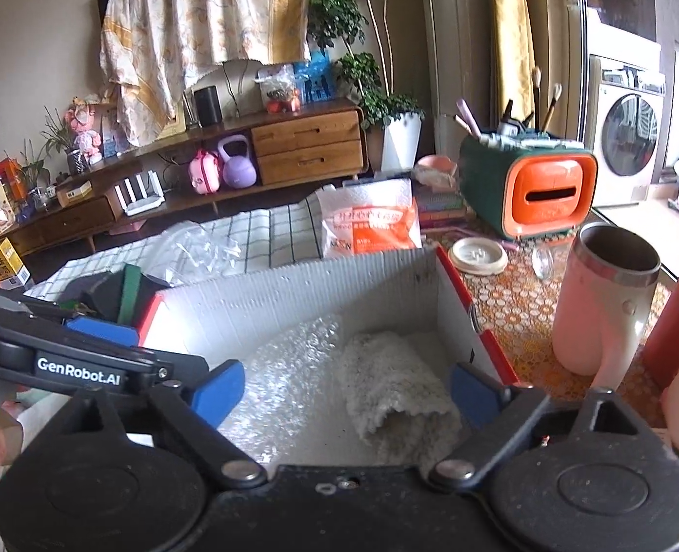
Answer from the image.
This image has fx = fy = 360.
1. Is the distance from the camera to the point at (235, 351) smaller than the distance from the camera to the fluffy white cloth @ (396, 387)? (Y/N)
N
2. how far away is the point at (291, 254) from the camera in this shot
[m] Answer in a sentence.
The depth at the point at (291, 254) is 0.543 metres.
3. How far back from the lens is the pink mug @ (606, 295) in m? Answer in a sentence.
From where the picture was taken, the pink mug @ (606, 295) is about 0.231 metres away.
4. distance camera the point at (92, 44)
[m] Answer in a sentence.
The depth of the point at (92, 44) is 1.379 metres.
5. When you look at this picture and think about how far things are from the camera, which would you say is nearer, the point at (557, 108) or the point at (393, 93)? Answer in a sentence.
In this photo, of the point at (557, 108) and the point at (393, 93), the one closer to the camera is the point at (557, 108).
